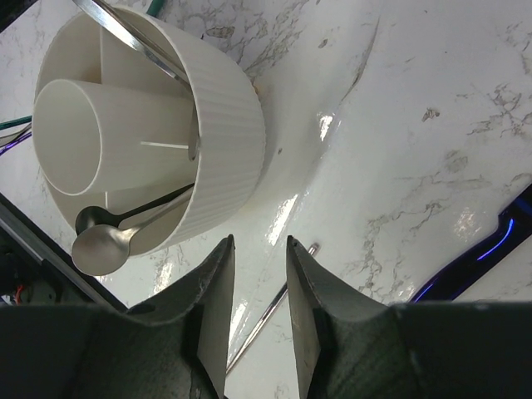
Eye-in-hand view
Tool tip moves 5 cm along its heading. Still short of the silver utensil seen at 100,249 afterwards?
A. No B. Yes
A
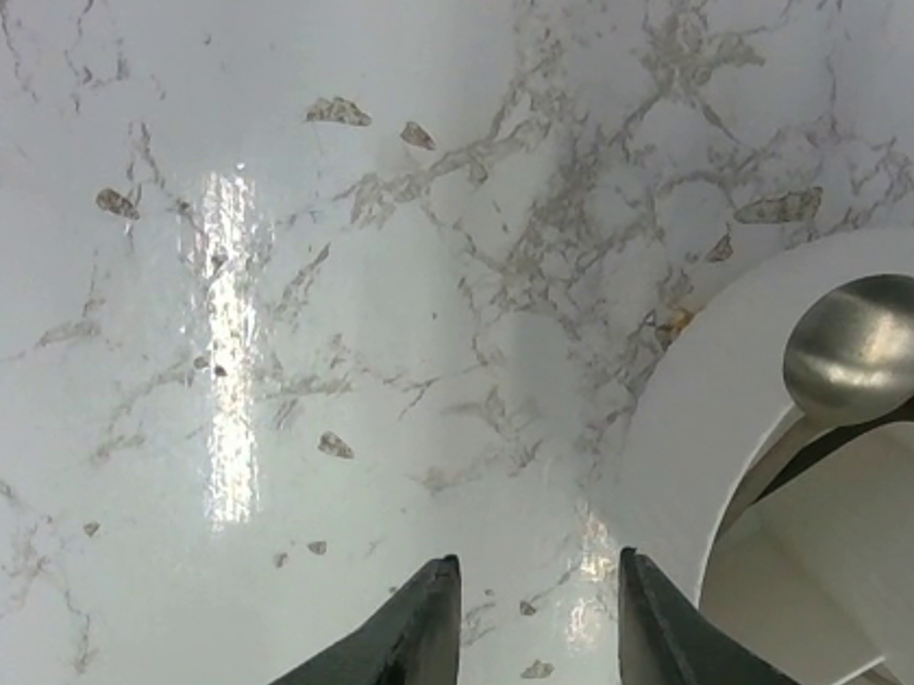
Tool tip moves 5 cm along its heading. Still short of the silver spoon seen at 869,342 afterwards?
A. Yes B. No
B
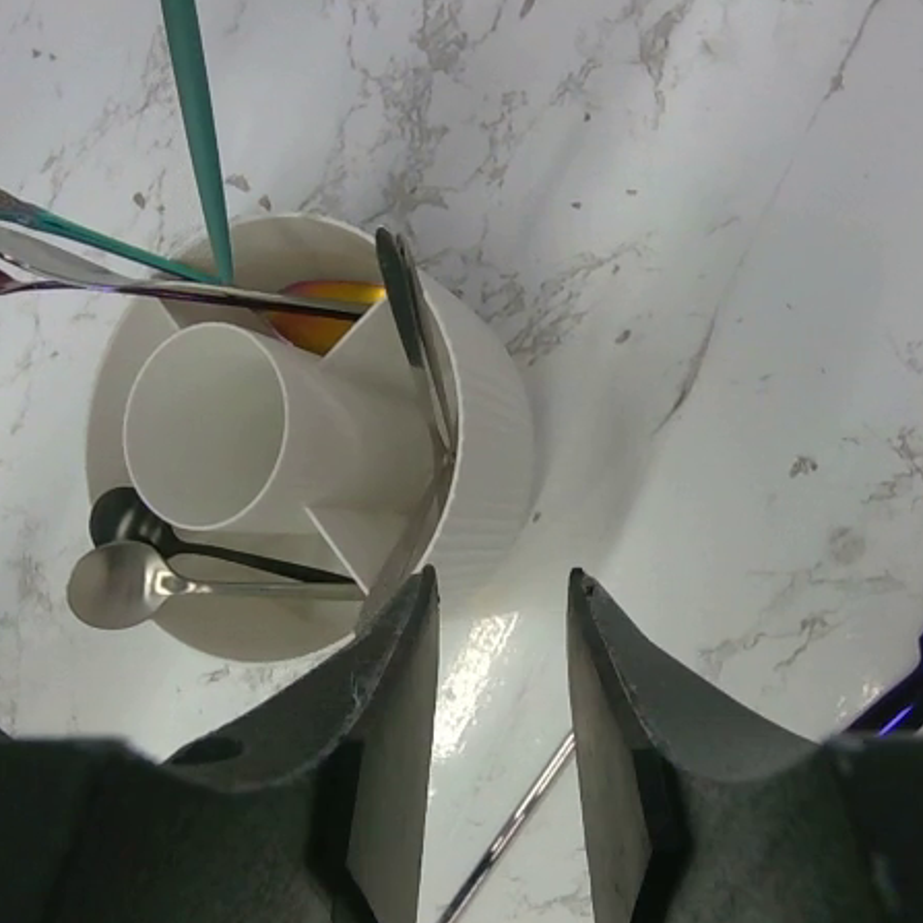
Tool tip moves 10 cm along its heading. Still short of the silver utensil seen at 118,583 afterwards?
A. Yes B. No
B
